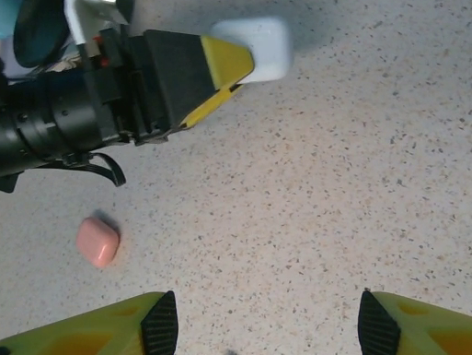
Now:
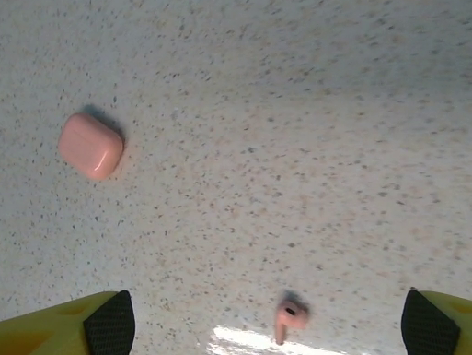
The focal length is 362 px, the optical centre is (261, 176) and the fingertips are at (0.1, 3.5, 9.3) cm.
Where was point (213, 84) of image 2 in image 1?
[175, 189]
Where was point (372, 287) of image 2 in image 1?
[287, 344]
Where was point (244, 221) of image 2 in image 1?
[198, 294]
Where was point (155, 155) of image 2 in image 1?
[140, 245]
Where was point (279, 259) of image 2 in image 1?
[222, 324]
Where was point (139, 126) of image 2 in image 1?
[129, 224]
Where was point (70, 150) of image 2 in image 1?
[82, 246]
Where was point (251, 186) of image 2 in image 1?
[201, 266]
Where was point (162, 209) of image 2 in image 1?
[145, 287]
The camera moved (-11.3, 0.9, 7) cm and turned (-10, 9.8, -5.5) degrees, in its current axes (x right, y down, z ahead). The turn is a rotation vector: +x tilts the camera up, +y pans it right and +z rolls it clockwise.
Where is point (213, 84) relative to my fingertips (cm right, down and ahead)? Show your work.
Same point in image 1: (175, 189)
Lens distortion: small
Corrected for the turn = (175, 189) rotated by (10, -9.8, 5.5) degrees = (107, 112)
Disparity in x = 107 - 213 = -106 px
Pixels from centre = 107 - 261 = -154 px
Depth = (focal length × move right - pixels from centre × move ahead) / disparity = (362 × (-11.3) - (-154) × 7) / (-106) = (-4090.6 - (-1078)) / (-106) = -3012.6 / (-106) = 28.4 cm
Right of the camera = (x - centre x) × depth / focal length = (213 - 261) × 28.4 / 362 = -3.8 cm
Down from the camera = (y - centre y) × depth / focal length = (84 - 176) × 28.4 / 362 = -7.2 cm
Offset = (right, down, depth) - fingertips = (-3.8, -7.2, 28.4) - (0.1, 3.5, 9.3) = (-3.9, -10.7, 19.1) cm
Would closing now pinch that exact spot? no
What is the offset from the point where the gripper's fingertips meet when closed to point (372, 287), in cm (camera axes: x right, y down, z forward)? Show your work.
Same point in image 1: (287, 344)
Lens distortion: small
Corrected for the turn = (287, 344) rotated by (10, -9.8, 5.5) degrees = (213, 272)
Disparity in x = 213 - 372 = -159 px
Pixels from centre = 213 - 261 = -48 px
Depth = (focal length × move right - pixels from centre × move ahead) / disparity = (362 × (-11.3) - (-48) × 7) / (-159) = (-4090.6 - (-336)) / (-159) = -3754.6 / (-159) = 23.6 cm
Right of the camera = (x - centre x) × depth / focal length = (372 - 261) × 23.6 / 362 = 7.2 cm
Down from the camera = (y - centre y) × depth / focal length = (287 - 176) × 23.6 / 362 = 7.2 cm
Offset = (right, down, depth) - fingertips = (7.2, 7.2, 23.6) - (0.1, 3.5, 9.3) = (7.1, 3.7, 14.3) cm
Would closing now pinch that exact spot? no
